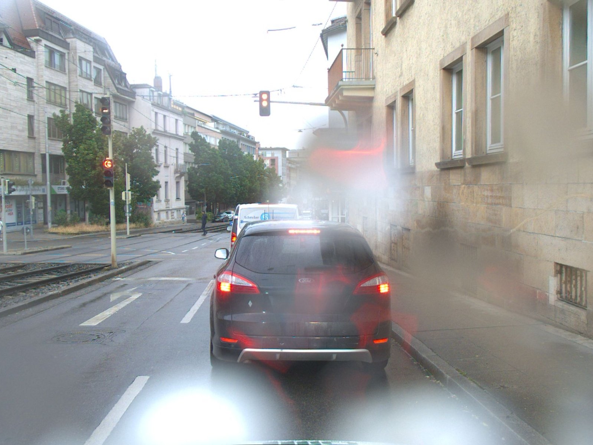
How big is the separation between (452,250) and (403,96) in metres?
5.11

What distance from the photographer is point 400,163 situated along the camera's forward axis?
619 inches

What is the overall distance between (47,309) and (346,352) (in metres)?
6.87

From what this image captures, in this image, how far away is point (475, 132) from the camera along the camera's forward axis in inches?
403

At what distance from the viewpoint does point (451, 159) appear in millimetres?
11930

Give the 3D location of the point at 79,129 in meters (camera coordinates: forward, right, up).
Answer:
(52.02, -19.11, 7.77)

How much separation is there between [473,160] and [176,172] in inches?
2823

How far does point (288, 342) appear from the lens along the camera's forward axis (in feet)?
17.0

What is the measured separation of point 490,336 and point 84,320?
5748 millimetres

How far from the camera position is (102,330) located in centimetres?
817

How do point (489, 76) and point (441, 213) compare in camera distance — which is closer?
point (489, 76)

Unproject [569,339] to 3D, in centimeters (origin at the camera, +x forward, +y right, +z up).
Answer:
(666, 299, -123)

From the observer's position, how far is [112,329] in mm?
8246

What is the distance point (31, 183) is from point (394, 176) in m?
35.9

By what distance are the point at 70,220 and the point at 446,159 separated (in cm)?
5359

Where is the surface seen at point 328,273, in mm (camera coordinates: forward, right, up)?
(5232, 279, -421)

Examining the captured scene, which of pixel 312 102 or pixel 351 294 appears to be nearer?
pixel 351 294

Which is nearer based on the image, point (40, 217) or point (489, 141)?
point (489, 141)

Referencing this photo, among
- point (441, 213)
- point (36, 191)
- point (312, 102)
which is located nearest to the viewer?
point (441, 213)

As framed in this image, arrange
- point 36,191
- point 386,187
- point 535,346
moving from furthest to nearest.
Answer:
point 36,191
point 386,187
point 535,346

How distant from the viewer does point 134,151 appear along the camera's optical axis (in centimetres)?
7145

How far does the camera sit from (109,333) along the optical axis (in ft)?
25.7

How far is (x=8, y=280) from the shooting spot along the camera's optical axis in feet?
53.2
